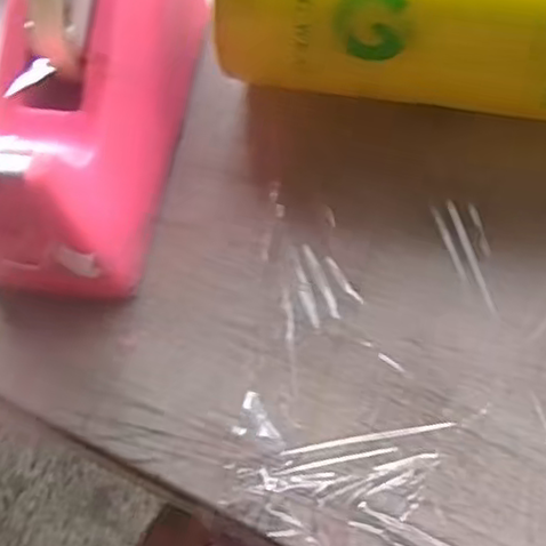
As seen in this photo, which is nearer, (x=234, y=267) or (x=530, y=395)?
(x=530, y=395)

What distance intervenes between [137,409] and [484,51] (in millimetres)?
224

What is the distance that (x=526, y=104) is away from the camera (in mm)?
337

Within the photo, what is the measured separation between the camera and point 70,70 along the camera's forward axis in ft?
1.111

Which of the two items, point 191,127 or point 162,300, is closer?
point 162,300

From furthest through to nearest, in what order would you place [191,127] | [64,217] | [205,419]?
[191,127] > [205,419] > [64,217]

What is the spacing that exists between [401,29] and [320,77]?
1.72 inches

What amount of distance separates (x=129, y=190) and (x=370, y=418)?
0.491 feet

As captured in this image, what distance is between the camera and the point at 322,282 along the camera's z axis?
362 millimetres

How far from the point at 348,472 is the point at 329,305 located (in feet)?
0.242

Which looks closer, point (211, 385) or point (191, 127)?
point (211, 385)

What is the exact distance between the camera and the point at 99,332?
36.8 centimetres

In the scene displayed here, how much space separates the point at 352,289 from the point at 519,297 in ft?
0.251

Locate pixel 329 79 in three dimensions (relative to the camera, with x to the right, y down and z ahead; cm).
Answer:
(2.7, -9.1, 35.2)

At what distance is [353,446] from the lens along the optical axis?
0.337 m

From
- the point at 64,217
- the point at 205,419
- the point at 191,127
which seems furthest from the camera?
the point at 191,127

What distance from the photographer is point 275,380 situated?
13.73 inches

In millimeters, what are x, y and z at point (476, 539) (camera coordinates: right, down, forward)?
(83, 107, 317)

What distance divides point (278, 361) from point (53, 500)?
821 millimetres

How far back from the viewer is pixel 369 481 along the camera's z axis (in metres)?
0.331

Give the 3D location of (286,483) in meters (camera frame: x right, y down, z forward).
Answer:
(0.006, 0.088, 0.334)

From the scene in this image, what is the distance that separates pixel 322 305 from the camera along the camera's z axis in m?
0.359

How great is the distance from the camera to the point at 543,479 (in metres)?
0.321
